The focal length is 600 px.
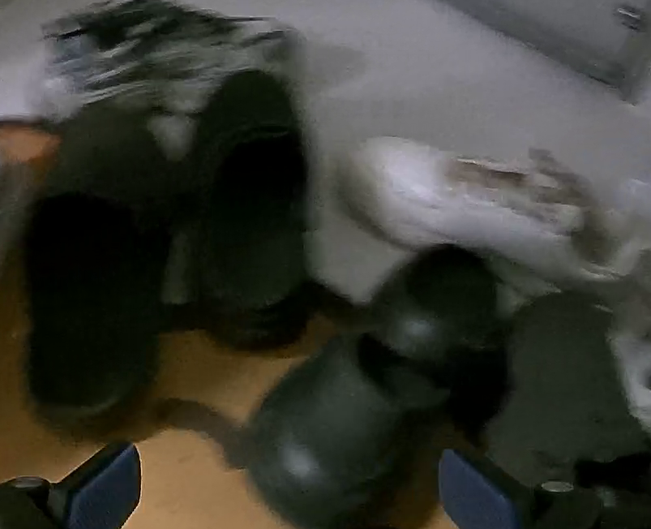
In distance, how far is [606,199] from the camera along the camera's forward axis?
0.60 metres

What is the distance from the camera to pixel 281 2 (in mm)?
700

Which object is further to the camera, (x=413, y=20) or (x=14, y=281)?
(x=413, y=20)

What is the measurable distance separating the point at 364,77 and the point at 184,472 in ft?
1.48

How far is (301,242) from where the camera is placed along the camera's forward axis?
17.01 inches

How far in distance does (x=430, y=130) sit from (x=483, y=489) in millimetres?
541

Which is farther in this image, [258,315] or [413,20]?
[413,20]

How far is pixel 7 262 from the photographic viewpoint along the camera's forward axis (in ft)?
1.47

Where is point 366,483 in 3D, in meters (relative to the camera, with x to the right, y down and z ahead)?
(0.025, 0.128, 0.336)

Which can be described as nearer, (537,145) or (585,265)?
(585,265)

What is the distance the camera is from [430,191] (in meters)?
0.48

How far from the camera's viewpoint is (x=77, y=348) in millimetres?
389

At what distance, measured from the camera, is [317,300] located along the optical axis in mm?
473

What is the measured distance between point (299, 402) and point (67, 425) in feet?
0.52

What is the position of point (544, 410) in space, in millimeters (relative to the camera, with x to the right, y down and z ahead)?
(151, 97, 385)

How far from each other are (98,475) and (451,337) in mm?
288

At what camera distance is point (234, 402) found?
0.42 meters
